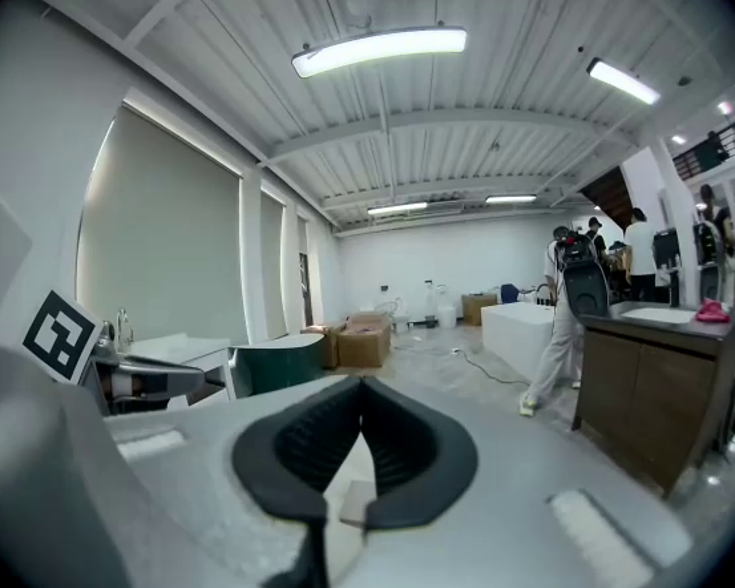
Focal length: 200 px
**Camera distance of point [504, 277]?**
4055 mm

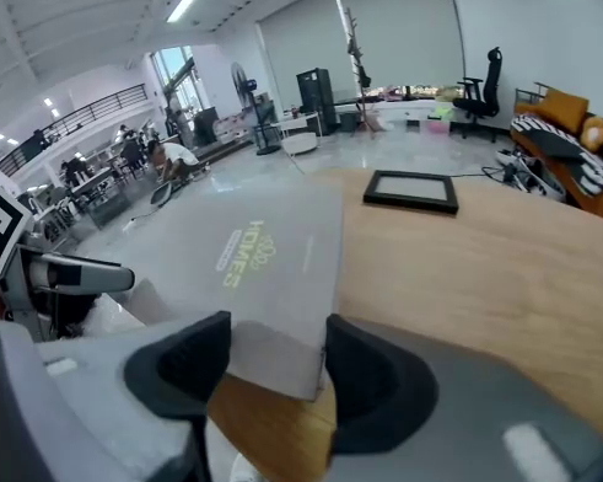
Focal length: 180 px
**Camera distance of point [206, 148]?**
3384 mm

